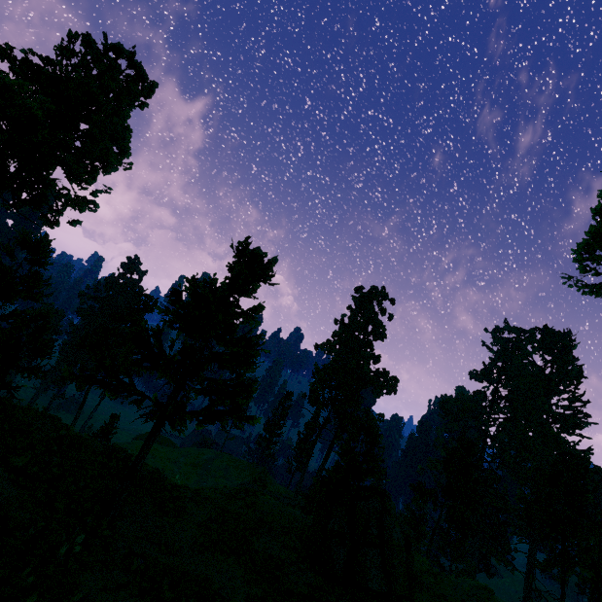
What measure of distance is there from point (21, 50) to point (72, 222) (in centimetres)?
1129

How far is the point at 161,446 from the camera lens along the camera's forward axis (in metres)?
63.0

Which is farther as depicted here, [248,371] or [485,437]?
[485,437]

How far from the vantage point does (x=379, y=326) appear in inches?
2069

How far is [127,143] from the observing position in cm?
2048

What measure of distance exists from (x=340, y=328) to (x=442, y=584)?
4410cm

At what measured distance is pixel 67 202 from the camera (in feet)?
63.9

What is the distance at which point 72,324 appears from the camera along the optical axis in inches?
2722

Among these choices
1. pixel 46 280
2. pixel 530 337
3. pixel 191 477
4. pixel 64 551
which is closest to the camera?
pixel 64 551

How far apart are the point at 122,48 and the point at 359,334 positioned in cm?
4570

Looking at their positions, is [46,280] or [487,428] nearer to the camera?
[46,280]

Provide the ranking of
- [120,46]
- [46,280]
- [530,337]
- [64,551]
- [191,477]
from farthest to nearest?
[530,337] > [191,477] > [120,46] > [46,280] > [64,551]

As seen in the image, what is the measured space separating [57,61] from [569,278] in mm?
35333

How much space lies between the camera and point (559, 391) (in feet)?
220

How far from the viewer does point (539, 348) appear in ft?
251

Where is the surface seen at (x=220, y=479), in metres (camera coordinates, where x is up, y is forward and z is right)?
(-31.47, 54.65, -14.19)

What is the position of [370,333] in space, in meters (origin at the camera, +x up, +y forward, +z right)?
(-6.21, 60.00, 13.32)

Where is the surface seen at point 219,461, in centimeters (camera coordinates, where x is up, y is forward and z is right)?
(-3154, 6109, -1605)

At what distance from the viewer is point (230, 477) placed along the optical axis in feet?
185

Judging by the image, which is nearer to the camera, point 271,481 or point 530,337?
point 271,481

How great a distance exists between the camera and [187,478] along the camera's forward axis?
53.7m

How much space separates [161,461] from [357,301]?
4660 centimetres

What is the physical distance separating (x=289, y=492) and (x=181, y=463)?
2185 cm
